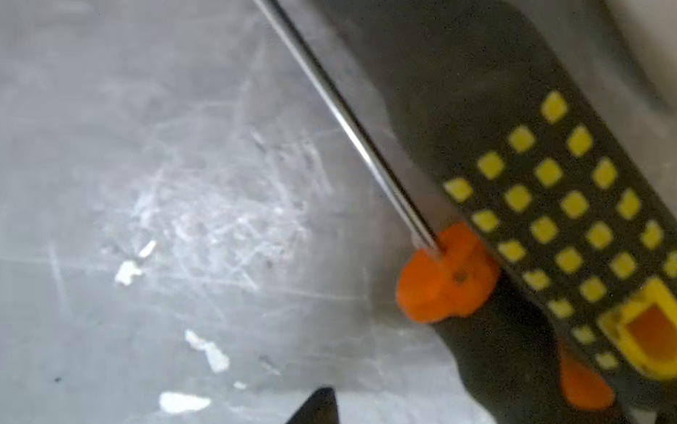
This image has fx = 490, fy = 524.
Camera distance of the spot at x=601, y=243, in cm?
6 cm
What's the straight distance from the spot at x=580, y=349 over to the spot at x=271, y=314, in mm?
64 mm
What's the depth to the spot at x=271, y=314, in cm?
11 cm
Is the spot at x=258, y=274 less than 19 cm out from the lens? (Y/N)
Y
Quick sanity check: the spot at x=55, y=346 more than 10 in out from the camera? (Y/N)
N
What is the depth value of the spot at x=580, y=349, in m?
0.07 m
